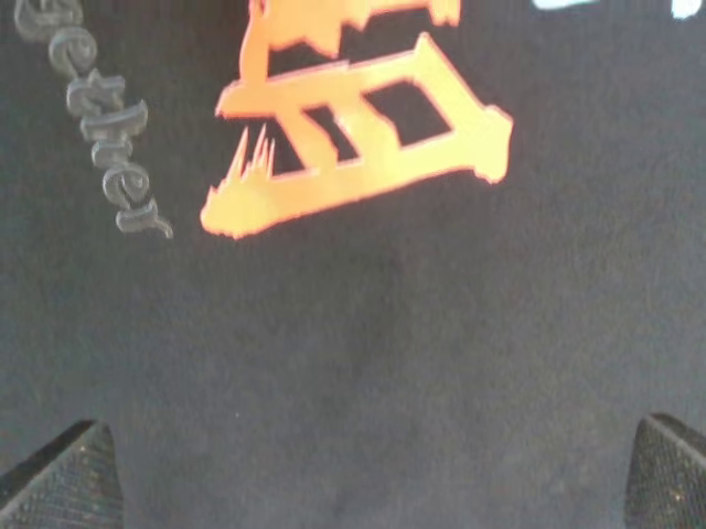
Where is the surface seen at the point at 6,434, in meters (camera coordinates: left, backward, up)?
(0.099, -0.193, -0.048)

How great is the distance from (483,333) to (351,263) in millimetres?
42

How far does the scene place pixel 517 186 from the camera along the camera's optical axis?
0.546 ft

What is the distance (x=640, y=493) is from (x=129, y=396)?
0.436 ft

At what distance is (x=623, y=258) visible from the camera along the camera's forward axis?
0.176 metres

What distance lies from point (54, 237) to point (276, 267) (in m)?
0.055

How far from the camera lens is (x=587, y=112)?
0.159 meters

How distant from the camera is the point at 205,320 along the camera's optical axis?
17.9 cm

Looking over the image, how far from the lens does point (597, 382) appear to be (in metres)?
0.192

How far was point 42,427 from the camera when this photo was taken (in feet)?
0.627

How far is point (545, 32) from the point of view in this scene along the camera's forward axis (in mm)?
151

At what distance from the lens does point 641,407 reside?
19.6 centimetres

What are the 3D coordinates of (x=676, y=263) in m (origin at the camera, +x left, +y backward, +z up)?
(-0.084, -0.177, 0.000)

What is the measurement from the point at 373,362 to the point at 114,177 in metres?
0.082

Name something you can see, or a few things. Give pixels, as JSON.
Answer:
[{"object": "orange character", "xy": [353, 132]}]
